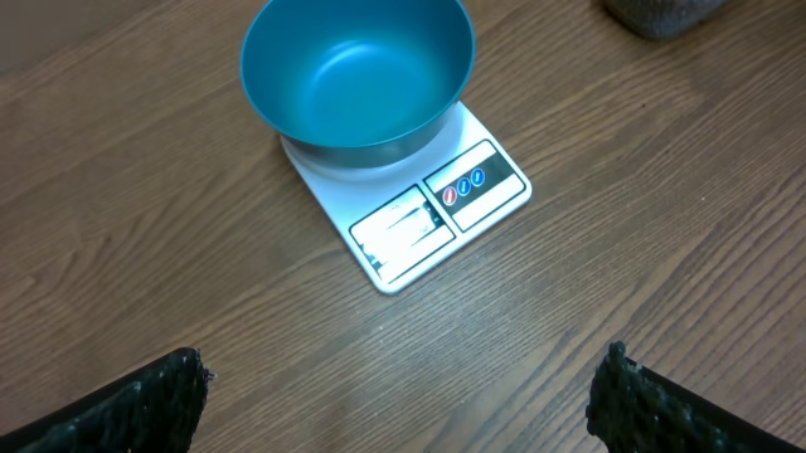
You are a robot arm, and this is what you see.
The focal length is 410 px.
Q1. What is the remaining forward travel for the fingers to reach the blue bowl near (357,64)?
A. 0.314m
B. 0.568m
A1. A

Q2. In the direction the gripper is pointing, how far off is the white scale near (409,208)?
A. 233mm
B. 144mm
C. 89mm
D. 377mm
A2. A

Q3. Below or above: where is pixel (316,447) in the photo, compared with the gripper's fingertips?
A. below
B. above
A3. A

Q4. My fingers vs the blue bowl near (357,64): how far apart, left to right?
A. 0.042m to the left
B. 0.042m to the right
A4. A

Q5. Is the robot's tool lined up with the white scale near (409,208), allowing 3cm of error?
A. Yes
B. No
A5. B

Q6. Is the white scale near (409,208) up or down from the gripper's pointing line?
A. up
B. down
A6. B

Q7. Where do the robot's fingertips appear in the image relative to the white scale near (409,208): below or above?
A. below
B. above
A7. A

